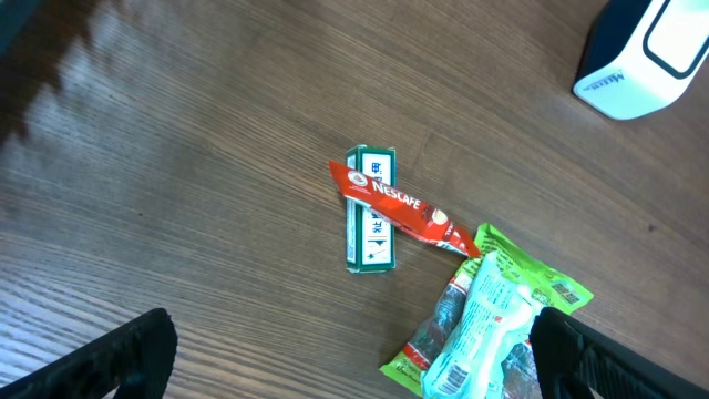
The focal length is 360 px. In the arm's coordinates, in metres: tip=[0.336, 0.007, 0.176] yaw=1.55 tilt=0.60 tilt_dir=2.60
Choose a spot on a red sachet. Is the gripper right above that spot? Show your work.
Red sachet: pixel (410, 214)
Where the gripper would land: (273, 257)
Offset right in the picture ~ 0.101 m
Offset up in the picture ~ 0.034 m
Picture right, in the arm's axes = (cos(yaw), sin(yaw)) = (cos(1.55), sin(1.55)) = (0.021, 1.000)
Picture up, in the arm's axes = (-sin(yaw), cos(yaw)) = (-1.000, 0.021)
Move = offset right * picture right + offset up * picture up = 0.101 * (0.021, 1.000) + 0.034 * (-1.000, 0.021) = (-0.032, 0.102) m
Goal = tip + move = (0.336, 0.007) + (-0.032, 0.102) = (0.304, 0.109) m
Length of the move = sqrt((-0.032)**2 + 0.102**2) = 0.107 m
Lined up (within 0.02 m)? 0.107 >= 0.02, so no
